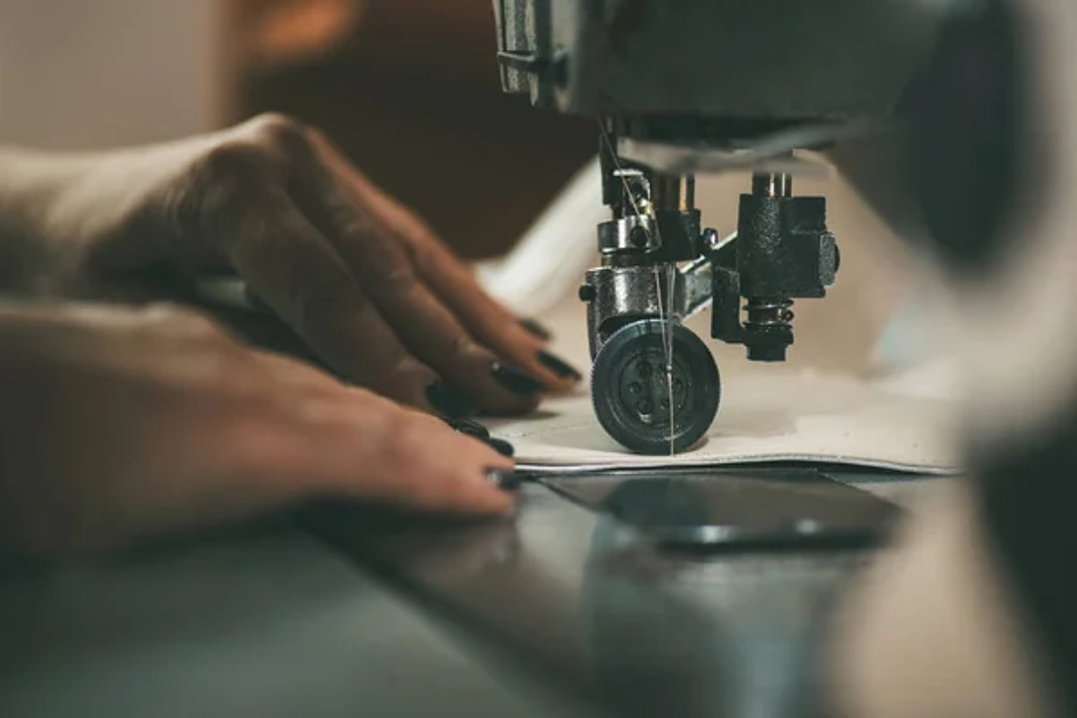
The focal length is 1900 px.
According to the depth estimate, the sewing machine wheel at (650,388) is 0.39 meters from the camera.
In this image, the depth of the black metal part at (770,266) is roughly 0.39 meters.
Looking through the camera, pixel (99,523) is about 0.32 meters away.
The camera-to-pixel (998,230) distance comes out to 0.34 meters.
